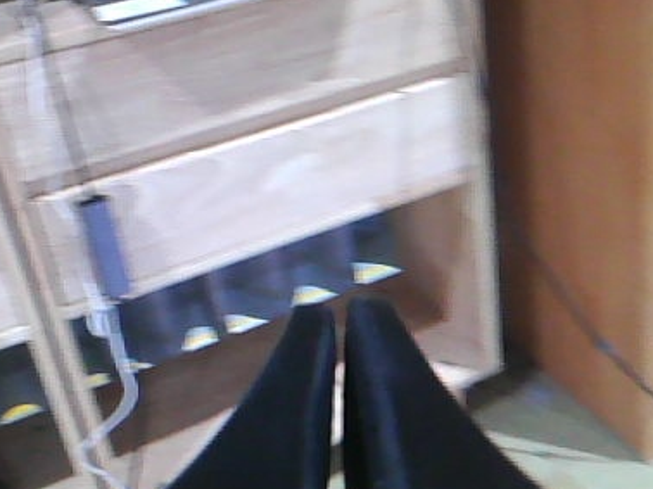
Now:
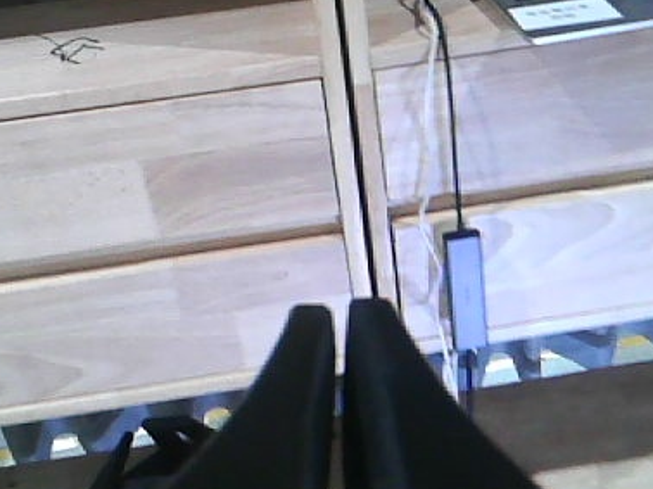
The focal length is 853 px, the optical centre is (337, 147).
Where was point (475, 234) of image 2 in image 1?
[104, 198]
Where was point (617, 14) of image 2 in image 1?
[179, 3]
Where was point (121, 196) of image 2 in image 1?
out of view
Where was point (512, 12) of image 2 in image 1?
[97, 9]
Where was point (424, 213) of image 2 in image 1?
[60, 188]
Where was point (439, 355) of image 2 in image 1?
[96, 312]
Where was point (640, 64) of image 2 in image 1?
[213, 42]
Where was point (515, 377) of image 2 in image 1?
[215, 339]
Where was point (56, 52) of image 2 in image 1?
out of view
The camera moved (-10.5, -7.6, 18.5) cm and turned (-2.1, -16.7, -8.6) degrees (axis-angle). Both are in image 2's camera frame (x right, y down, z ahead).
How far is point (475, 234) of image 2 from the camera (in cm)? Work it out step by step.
In image 1: (104, 198)
Lens distortion: small
Corrected for the turn = (104, 198) rotated by (2.1, 16.7, 8.6) degrees = (355, 150)
Parallax in x = 355 - 475 = -120 px
Pixels from centre = 355 - 337 = 18 px
Depth = (focal length * move right - pixels from centre * move ahead) / parallax = (853 * (-10.5) - 18 * 18.5) / (-120) = (-8956.5 - 333) / (-120) = -9289.5 / (-120) = 77.4 cm
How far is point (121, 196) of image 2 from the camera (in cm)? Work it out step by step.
In image 1: out of view, so can't triangulate
Depth by eye ~ 75.2 cm
